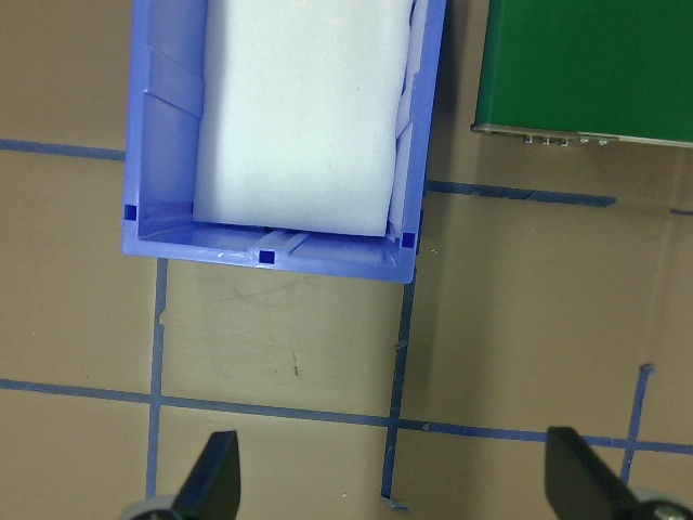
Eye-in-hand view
Q: the depth at the spot at pixel x=299, y=142? I need it in m.
A: 0.430
Q: What's the camera depth reading for the spot at pixel x=593, y=458? I need it in m.
A: 0.122
Q: Would you say the spot at pixel x=602, y=101 sits under 0.2 m away from the camera? Answer yes or no.
A: No.
Q: Tell me the distance between the camera and the spot at pixel x=617, y=346. I need it in m.
A: 0.481
Q: Would you say the spot at pixel x=263, y=378 sits under 0.23 m away from the camera? Answer yes or no.
A: No.
Q: Depth of the spot at pixel x=46, y=441 from the viewer? I need it in m.
A: 0.513
Q: Work out how far the spot at pixel x=351, y=360 is from the spot at pixel x=617, y=346. I need it in m.
A: 0.257
Q: If you measured straight from the spot at pixel x=602, y=101 to the spot at pixel x=263, y=378 with a ruler, what would you get? I need it in m.
A: 0.385
